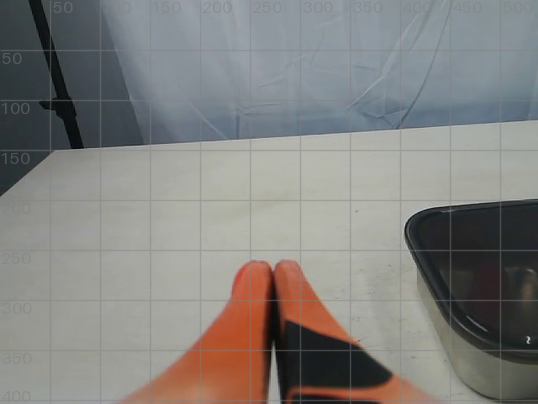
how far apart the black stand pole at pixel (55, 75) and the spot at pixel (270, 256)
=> 21.6 inches
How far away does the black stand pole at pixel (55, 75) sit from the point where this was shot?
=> 28.9 inches
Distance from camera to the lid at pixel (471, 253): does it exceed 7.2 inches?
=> yes
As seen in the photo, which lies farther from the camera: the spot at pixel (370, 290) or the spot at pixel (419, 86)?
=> the spot at pixel (419, 86)
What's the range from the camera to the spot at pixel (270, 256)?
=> 17.1 inches
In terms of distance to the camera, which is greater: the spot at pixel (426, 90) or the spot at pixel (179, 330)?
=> the spot at pixel (426, 90)
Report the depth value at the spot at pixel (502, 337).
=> 9.5 inches
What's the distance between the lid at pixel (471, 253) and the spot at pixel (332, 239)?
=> 5.3 inches
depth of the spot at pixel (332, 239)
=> 17.7 inches
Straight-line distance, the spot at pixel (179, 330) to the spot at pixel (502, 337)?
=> 9.6 inches
